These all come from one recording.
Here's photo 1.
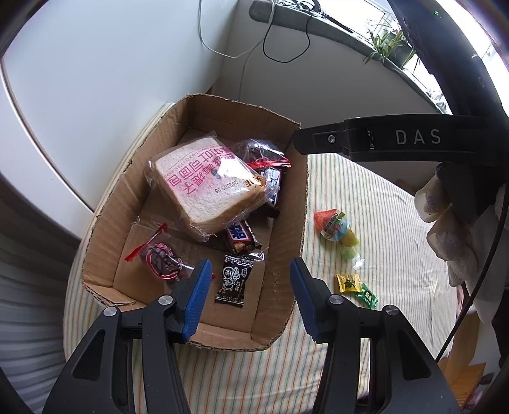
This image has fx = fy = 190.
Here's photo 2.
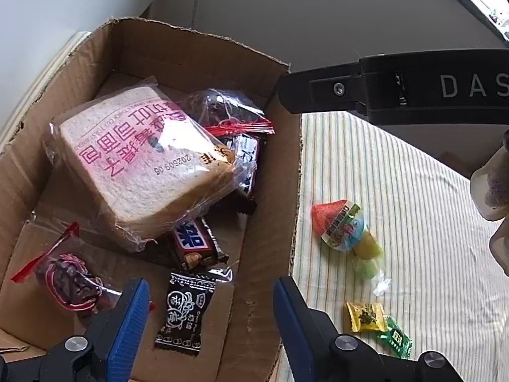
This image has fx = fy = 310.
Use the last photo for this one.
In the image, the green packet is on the right.
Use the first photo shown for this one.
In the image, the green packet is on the right.
